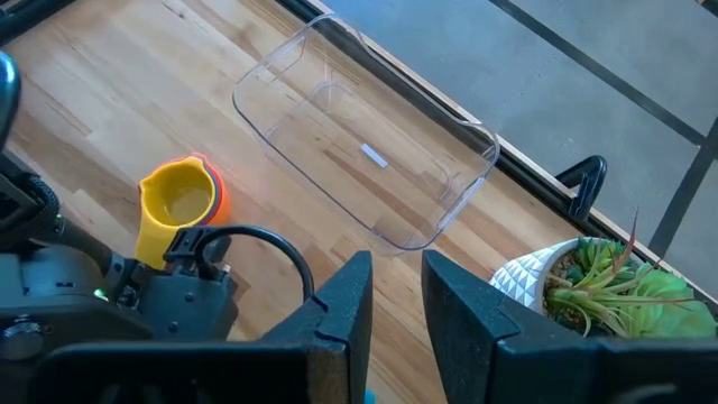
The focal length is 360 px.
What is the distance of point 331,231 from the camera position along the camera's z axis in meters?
0.44

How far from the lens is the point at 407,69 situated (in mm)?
524

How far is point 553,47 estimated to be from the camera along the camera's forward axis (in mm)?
1670

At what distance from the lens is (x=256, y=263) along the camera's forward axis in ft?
1.39

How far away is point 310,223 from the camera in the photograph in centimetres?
44.4

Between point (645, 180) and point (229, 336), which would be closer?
point (229, 336)

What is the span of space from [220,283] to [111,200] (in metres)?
0.27

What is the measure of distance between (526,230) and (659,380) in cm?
47.4

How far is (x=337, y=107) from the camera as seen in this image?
0.50m

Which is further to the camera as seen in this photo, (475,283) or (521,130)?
(521,130)

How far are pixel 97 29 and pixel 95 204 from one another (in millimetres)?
252

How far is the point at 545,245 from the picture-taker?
1.541ft

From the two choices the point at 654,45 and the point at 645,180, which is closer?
the point at 645,180

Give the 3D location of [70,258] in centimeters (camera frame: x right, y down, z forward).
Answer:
(-14.9, 2.8, 18.2)

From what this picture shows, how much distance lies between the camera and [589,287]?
297 mm

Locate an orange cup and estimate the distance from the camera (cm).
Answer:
(180, 202), 40.7 cm

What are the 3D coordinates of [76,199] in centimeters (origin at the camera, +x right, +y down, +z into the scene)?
(-33.7, -0.5, 42.0)

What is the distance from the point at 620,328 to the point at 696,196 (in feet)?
5.61
